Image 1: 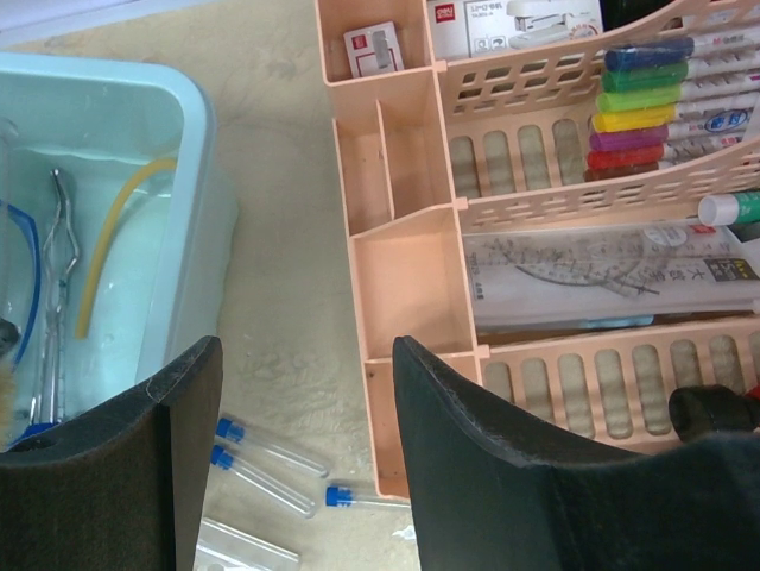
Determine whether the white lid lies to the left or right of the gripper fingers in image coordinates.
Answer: right
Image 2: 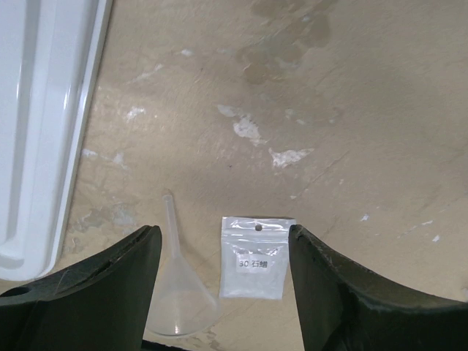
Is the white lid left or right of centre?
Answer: left
